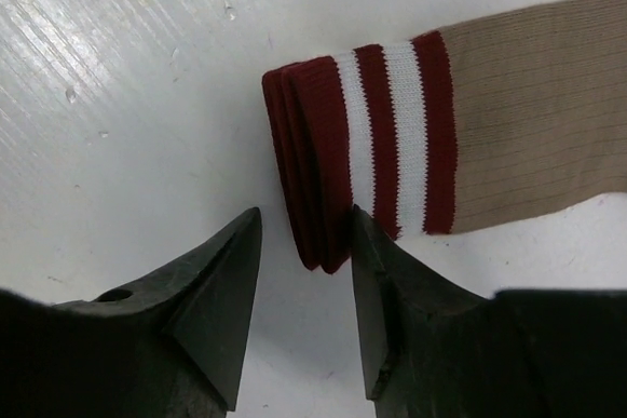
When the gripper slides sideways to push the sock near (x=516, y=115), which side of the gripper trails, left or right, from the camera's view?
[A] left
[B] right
A
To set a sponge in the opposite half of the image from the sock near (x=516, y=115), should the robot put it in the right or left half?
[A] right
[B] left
B
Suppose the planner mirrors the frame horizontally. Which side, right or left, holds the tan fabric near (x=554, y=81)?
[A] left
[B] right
A
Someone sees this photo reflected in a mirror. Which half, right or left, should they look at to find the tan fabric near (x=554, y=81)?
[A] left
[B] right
A
